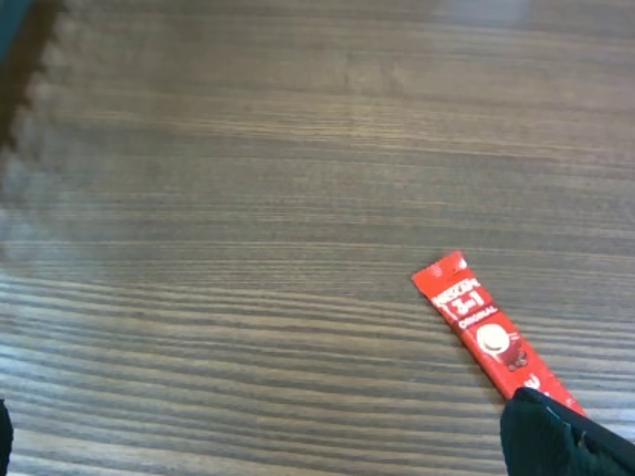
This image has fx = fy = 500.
Work out how far pixel 421,470 is from the camera's viewpoint.
It's about 0.246 m away.
From the camera's point of view, is pixel 537,455 or pixel 421,455 farther away?
Pixel 421,455 is the more distant one.
Report the depth value at pixel 43,264.
It's about 0.267 m away.
Compared with pixel 583,201, is pixel 556,331 closer to the camera?
yes
Tell me the distance from the viewpoint to pixel 478,42.
About 0.444 m.
